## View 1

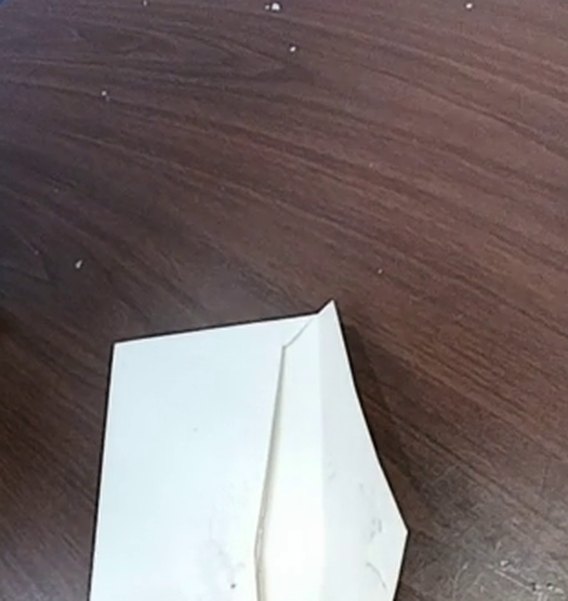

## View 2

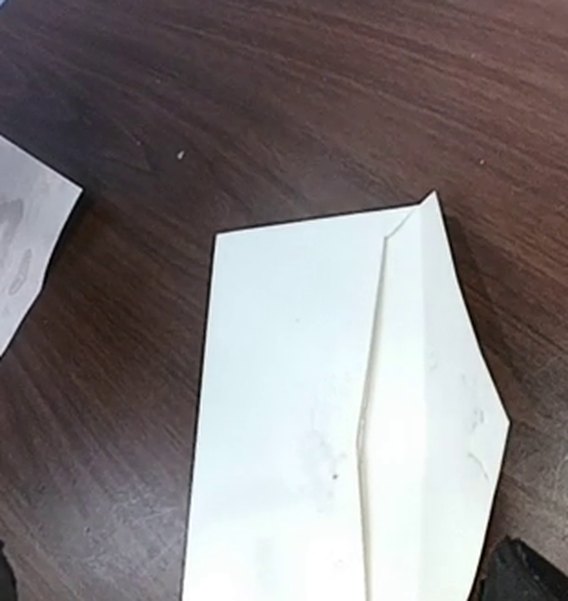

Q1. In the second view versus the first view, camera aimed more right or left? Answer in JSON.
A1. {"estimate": "left"}

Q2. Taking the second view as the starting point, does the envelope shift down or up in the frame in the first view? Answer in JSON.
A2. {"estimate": "down"}

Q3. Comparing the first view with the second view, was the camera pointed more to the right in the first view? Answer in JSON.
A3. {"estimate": "yes"}

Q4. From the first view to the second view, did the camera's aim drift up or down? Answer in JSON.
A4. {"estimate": "down"}

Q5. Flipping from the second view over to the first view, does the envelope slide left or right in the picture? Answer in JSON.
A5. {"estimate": "left"}

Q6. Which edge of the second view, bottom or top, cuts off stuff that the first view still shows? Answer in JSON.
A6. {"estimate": "top"}

